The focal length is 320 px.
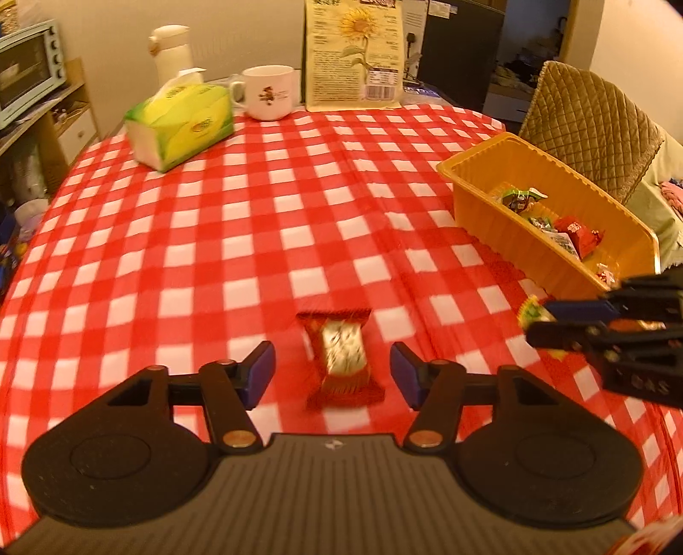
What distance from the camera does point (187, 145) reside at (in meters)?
0.37

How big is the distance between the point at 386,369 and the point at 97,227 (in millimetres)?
347

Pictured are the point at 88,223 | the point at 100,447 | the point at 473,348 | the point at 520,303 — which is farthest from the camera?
the point at 88,223

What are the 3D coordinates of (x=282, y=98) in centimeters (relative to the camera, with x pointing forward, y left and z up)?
(45.3, 8.0, 27.4)

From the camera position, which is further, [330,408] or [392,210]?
[392,210]

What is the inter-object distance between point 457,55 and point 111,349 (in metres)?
1.12

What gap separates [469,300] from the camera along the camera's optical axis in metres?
0.26

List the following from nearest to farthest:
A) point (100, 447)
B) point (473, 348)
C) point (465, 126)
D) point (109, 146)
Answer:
point (100, 447) < point (473, 348) < point (109, 146) < point (465, 126)

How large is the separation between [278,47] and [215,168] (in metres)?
0.92

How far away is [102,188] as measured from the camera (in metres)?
0.35

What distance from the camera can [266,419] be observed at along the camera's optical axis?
186mm

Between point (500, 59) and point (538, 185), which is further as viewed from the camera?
point (500, 59)

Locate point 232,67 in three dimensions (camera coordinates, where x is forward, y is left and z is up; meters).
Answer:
(0.981, 0.377, 0.764)

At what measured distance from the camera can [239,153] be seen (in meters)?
0.40

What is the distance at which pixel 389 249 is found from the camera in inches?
11.35

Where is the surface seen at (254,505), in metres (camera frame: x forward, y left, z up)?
(0.041, 0.013, -0.039)

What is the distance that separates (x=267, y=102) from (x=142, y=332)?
392 mm

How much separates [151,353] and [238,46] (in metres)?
1.16

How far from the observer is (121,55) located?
2.579ft

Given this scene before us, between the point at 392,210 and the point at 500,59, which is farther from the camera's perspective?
the point at 500,59

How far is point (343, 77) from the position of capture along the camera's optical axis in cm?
49.3

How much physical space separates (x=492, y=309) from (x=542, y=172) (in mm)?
248

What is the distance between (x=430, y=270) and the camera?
0.28 metres
